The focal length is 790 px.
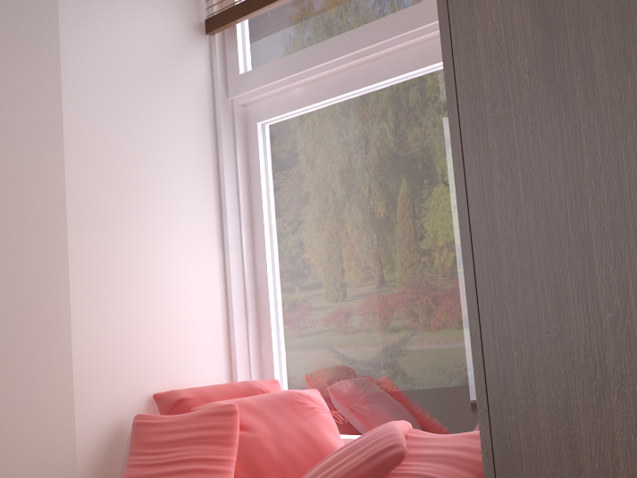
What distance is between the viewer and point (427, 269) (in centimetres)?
240

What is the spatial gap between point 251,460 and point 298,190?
0.94 meters

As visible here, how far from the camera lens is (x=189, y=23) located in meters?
2.90

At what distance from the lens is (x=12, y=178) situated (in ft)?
7.83

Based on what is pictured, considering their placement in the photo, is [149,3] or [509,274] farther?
[149,3]

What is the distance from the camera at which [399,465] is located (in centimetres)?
194

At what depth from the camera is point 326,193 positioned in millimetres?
2698

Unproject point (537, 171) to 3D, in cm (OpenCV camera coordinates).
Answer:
(38, -12, 136)

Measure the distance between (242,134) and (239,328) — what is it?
0.71m

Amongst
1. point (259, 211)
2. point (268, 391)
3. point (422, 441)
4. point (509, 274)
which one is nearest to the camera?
point (509, 274)

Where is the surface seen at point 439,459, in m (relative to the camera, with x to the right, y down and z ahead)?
(0.29, 0.52, 1.88)

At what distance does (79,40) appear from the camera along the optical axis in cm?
257

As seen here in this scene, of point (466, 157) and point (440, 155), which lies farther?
point (440, 155)

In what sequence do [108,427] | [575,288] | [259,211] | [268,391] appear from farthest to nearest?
[259,211] → [268,391] → [108,427] → [575,288]

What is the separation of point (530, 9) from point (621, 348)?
606 millimetres

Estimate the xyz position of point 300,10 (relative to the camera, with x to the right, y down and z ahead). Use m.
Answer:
(-0.06, -0.79, 2.72)

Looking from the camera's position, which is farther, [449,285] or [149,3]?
[149,3]

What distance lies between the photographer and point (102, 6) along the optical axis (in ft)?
8.67

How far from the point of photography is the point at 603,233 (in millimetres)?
1273

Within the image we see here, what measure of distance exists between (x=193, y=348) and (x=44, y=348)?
52cm

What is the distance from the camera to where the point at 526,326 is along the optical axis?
4.49ft

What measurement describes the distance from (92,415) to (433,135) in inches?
52.5

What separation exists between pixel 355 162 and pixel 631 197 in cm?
143
